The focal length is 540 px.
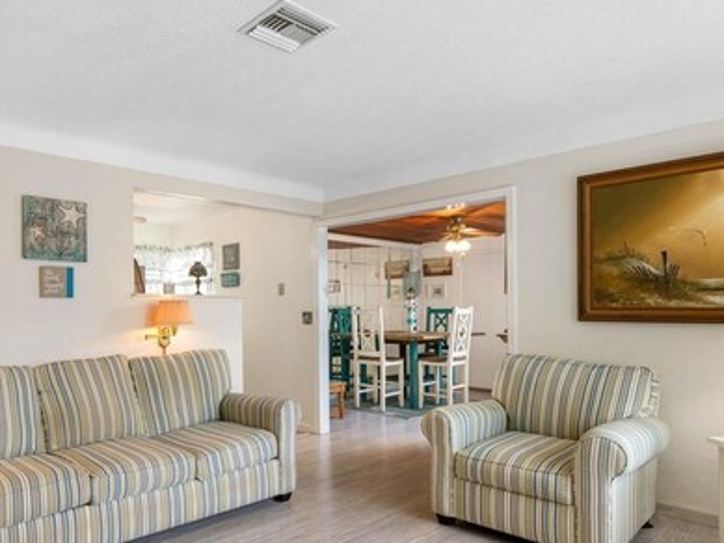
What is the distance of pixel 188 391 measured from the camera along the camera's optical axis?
329 centimetres

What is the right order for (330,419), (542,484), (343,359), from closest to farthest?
(542,484)
(330,419)
(343,359)

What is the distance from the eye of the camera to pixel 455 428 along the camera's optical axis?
2950 mm

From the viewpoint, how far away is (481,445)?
298cm

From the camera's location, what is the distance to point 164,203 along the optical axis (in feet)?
17.2

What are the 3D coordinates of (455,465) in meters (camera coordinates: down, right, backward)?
(1.04, 0.48, -2.93)

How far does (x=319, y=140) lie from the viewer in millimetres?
3638

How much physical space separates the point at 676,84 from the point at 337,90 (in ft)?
5.57

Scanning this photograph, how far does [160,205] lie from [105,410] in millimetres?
2941

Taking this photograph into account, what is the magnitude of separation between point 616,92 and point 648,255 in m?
0.92

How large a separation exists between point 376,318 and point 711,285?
3551 millimetres

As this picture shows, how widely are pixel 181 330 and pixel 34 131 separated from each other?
1635 millimetres

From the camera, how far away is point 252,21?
2105 mm

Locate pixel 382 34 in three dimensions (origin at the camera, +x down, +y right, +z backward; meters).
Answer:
(-0.94, 0.06, -2.30)

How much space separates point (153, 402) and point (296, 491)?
1091 millimetres

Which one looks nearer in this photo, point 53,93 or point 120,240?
point 53,93

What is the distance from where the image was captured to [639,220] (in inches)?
135

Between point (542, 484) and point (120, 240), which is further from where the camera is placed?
point (120, 240)

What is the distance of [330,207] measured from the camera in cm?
504

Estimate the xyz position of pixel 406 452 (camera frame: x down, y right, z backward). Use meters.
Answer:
(1.49, 0.34, -4.45)

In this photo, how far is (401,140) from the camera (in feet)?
12.2

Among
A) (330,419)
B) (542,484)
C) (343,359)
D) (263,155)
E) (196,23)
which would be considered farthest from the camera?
(343,359)

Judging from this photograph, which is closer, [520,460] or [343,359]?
[520,460]
